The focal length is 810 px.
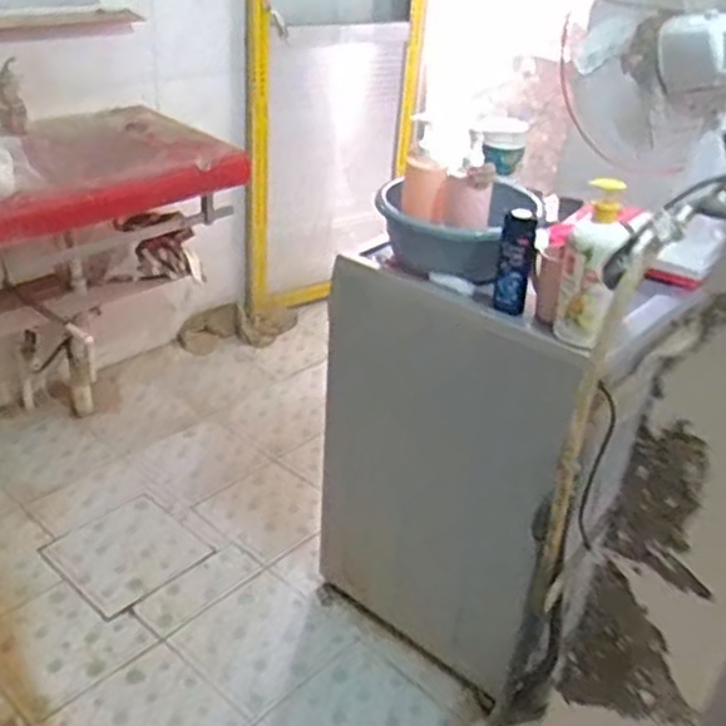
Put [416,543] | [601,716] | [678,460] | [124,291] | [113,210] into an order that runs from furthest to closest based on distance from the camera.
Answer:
[124,291]
[113,210]
[416,543]
[601,716]
[678,460]

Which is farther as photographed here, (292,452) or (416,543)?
(292,452)

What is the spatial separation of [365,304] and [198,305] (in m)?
1.453

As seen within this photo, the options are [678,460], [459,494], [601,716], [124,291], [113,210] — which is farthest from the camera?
[124,291]

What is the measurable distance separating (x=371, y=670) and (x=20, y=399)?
1351mm

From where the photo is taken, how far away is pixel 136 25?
2.287m

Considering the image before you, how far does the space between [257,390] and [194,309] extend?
0.387 m

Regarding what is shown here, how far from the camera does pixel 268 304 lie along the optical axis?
2.962 meters

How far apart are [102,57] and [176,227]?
0.592m

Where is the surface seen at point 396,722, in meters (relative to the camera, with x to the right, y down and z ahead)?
(0.066, 0.703, 1.566)

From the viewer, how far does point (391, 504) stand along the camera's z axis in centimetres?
162.0

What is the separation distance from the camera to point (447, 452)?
1400mm

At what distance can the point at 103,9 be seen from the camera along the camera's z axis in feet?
7.346

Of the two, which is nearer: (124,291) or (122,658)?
(122,658)

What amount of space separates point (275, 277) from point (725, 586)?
99.58 inches

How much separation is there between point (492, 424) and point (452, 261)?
30.8cm

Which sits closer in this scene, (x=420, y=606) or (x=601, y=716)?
(x=601, y=716)

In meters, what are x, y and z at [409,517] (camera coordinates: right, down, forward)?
(0.091, 0.306, 1.591)

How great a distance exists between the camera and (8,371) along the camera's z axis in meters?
2.324

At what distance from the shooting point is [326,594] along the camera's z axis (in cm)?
189.3

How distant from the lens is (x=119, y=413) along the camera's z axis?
2476 millimetres

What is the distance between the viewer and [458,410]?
4.393ft

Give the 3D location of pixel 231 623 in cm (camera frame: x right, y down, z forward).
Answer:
(-29.1, 57.8, 177.8)
